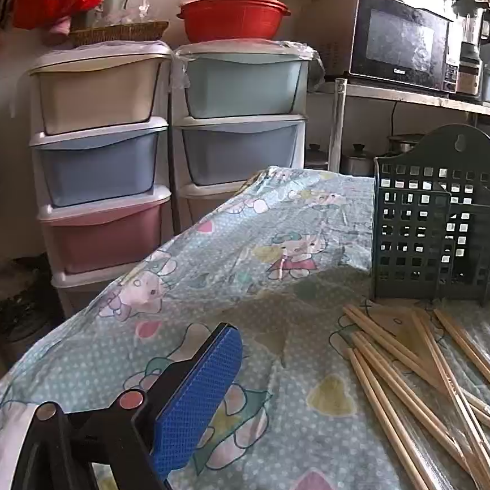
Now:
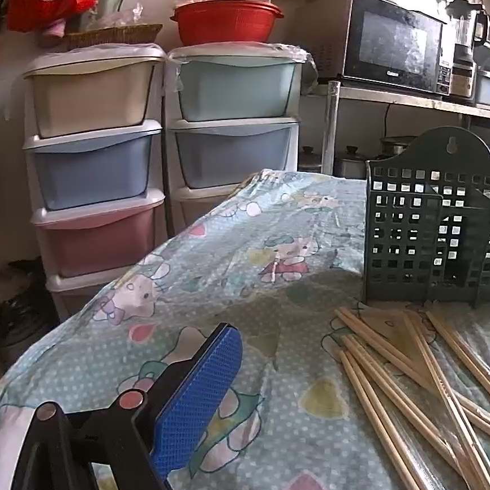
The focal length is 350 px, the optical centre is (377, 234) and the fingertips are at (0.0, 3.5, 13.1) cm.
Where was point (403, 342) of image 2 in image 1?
[411, 339]
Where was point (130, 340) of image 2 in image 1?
[137, 337]
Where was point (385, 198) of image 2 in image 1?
[393, 195]
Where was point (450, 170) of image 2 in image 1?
[457, 167]
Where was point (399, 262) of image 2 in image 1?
[407, 259]
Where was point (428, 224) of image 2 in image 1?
[436, 222]
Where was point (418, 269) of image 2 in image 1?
[426, 266]
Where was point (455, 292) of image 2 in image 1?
[463, 290]
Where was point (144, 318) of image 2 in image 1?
[151, 314]
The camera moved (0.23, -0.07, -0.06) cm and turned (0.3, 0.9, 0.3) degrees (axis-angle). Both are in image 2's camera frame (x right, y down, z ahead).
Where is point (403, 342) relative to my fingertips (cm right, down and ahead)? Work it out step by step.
In image 1: (411, 339)
Lens distortion: small
Without the rotation = (411, 339) rotated by (-0.3, -0.9, -0.3) degrees = (406, 341)
Disparity in x = 406 - 403 = 3 px, too small to triangulate
Depth by eye ~ 26.9 cm
Right of the camera ~ 2.0 cm
Down from the camera ~ 8.6 cm
From the fingertips = (right, down, depth) - fingertips = (2.0, 8.6, 26.9) - (0.0, 3.5, 13.1) = (2.0, 5.1, 13.8) cm
Would closing now pinch that exact spot? no
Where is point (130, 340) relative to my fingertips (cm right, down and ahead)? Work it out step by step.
In image 1: (137, 337)
Lens distortion: too large to triangulate
Depth by eye ~ 21.3 cm
Right of the camera ~ -19.2 cm
Down from the camera ~ 8.3 cm
From the fingertips = (right, down, depth) - fingertips = (-19.2, 8.3, 21.3) - (0.0, 3.5, 13.1) = (-19.2, 4.8, 8.2) cm
Would closing now pinch that exact spot? no
